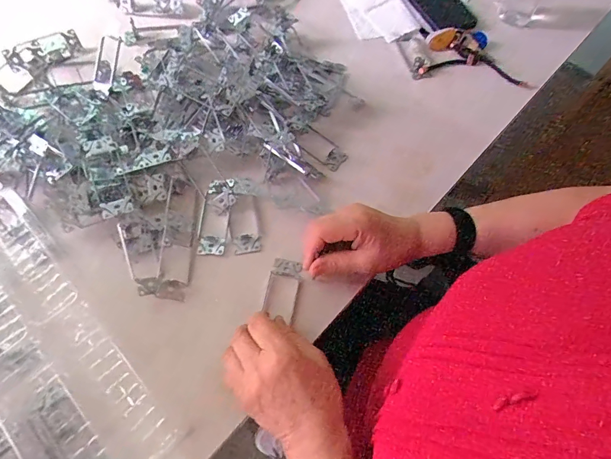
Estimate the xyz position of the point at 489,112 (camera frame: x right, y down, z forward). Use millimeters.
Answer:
(272, -172, 569)

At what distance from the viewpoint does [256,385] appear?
0.340 meters

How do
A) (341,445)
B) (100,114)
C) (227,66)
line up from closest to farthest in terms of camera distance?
1. (341,445)
2. (100,114)
3. (227,66)

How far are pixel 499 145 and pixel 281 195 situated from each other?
11.88 inches

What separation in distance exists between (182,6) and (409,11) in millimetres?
365

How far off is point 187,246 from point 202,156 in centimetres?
11.7

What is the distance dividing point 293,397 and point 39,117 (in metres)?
0.485

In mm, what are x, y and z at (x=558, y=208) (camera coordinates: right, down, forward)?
(277, -23, 421)

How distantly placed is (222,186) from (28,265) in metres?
0.228

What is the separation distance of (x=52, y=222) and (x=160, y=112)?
0.188 m

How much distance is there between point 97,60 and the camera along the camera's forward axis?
1.828ft

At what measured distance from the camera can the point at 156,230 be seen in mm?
465

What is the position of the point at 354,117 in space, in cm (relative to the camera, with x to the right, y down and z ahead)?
(6.9, -15.6, 53.3)

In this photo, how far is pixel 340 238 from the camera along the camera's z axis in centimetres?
40.9

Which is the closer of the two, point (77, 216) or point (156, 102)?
point (77, 216)

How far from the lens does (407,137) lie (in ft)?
1.781

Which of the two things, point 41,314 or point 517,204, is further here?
point 517,204

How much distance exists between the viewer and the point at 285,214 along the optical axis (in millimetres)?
475

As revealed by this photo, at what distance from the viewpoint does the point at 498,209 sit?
1.428ft

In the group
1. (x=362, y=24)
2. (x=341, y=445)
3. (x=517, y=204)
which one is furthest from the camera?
(x=362, y=24)

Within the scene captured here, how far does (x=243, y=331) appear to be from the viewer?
0.370 m

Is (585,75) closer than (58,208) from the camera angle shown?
No

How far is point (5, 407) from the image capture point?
35.7 cm
